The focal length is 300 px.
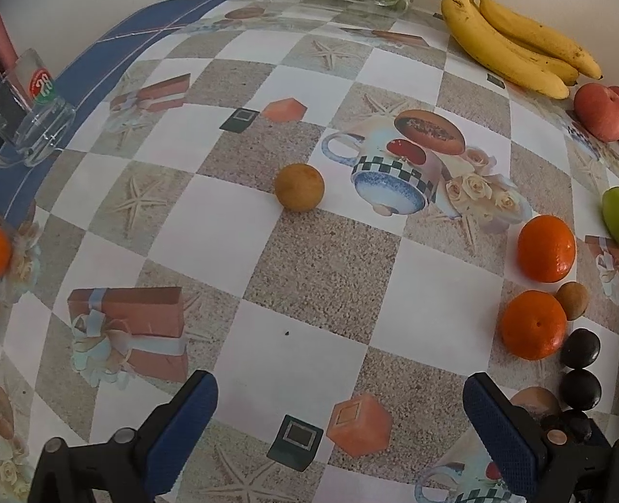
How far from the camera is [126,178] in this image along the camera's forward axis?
18.3cm

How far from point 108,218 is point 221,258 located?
0.319ft

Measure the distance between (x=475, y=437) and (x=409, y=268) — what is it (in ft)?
0.33

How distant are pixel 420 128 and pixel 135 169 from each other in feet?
0.68

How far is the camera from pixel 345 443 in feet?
0.38

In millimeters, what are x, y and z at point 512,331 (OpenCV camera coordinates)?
(101, 38, 118)

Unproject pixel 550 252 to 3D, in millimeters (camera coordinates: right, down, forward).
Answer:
(130, -4, 122)

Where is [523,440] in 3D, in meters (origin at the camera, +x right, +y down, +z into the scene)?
(0.058, 0.050, 0.052)

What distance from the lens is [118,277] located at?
0.15m

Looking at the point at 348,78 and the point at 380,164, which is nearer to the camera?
the point at 380,164

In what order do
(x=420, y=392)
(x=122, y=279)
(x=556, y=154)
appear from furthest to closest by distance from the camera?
1. (x=556, y=154)
2. (x=122, y=279)
3. (x=420, y=392)

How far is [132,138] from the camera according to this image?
7.85 inches

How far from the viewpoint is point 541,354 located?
10.8 centimetres

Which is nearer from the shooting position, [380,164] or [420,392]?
[420,392]

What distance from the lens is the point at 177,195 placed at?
0.17m

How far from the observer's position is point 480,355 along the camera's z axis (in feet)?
0.43

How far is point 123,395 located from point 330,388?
0.383 ft

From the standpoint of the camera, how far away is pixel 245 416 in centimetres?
12.4

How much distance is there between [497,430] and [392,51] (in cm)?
30.0

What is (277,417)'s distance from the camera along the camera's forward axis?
12.3 cm

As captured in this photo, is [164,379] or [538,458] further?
[164,379]

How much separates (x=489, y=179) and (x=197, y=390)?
0.21 m

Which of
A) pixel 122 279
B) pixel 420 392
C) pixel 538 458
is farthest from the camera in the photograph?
pixel 122 279
